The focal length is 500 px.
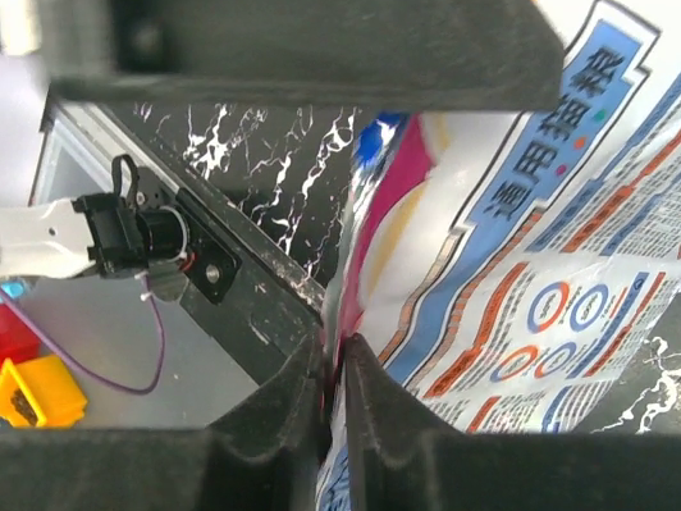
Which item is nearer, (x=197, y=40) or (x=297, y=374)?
(x=197, y=40)

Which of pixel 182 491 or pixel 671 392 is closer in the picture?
pixel 182 491

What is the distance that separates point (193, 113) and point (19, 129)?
321mm

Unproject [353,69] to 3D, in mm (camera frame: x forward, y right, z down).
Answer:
(88, 2, -32)

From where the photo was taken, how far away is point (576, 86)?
0.451 feet

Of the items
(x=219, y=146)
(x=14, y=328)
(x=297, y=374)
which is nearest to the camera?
(x=297, y=374)

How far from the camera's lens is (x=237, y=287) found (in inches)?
22.61

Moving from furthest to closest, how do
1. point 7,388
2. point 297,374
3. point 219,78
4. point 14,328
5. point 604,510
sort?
point 14,328 > point 7,388 > point 297,374 > point 219,78 > point 604,510

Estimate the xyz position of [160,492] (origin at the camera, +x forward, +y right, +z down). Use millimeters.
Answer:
(36, -13, 17)

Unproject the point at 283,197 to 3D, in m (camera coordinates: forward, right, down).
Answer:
(0.520, -0.059, -0.059)

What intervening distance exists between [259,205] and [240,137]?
0.075m

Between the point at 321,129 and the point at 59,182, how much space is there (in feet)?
1.574

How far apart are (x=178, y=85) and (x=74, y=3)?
16 millimetres

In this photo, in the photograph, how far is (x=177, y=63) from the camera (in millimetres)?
84

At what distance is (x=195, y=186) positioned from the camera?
589 mm

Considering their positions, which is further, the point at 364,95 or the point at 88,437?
the point at 364,95

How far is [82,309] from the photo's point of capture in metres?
0.755

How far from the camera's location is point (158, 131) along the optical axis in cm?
61.2

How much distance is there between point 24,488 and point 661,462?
41mm

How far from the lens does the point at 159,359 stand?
0.668 meters

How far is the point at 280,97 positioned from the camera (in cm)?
8.3

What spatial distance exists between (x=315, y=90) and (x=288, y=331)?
47.3 cm

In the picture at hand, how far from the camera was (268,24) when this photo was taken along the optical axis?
0.280ft
